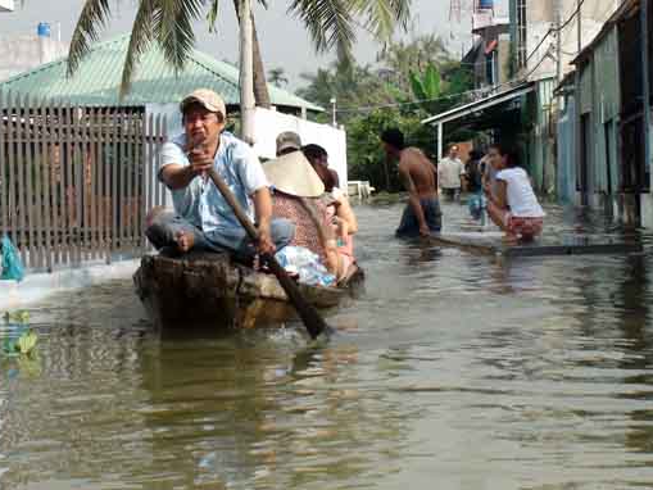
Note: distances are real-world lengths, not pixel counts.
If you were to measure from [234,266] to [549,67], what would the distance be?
3812cm

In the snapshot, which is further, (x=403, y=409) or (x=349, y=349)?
(x=349, y=349)

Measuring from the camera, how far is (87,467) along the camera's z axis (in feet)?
16.1

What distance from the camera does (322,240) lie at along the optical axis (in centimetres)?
1053

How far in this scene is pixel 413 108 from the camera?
2084 inches

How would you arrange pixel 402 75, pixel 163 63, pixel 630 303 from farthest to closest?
pixel 402 75, pixel 163 63, pixel 630 303

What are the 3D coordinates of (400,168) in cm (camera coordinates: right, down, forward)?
(99, -101, 1776)

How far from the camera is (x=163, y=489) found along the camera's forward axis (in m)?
4.53

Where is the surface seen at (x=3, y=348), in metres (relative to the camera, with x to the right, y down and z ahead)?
(-2.02, 0.65, 8.46)

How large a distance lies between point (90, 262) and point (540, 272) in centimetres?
443

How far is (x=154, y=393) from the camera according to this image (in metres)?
6.57

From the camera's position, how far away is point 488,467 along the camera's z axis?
4.70 meters

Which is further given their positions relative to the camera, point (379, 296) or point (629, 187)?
point (629, 187)

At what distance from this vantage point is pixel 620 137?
24.8 meters

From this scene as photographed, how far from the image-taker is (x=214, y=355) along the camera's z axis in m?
7.79

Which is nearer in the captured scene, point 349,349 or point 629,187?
point 349,349

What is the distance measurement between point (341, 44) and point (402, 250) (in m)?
5.76

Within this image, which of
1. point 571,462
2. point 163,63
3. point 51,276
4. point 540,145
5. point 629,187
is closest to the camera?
point 571,462

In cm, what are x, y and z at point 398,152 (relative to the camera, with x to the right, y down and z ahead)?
(95, -123, 1770)

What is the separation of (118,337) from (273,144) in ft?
48.3

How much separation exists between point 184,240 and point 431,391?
277cm

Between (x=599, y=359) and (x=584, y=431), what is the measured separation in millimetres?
2022

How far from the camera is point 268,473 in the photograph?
470 centimetres
